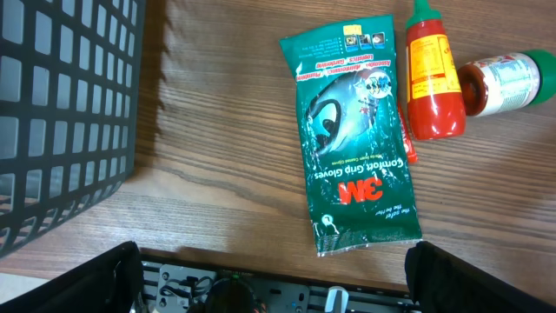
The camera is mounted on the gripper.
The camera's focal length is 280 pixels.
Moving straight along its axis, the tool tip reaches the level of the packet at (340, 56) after 28.8 cm.
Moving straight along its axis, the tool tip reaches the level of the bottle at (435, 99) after 24.7 cm.
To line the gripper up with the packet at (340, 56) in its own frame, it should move 7.5 cm to the right and 3.2 cm up.
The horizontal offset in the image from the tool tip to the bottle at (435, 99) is 18.0 cm to the right.
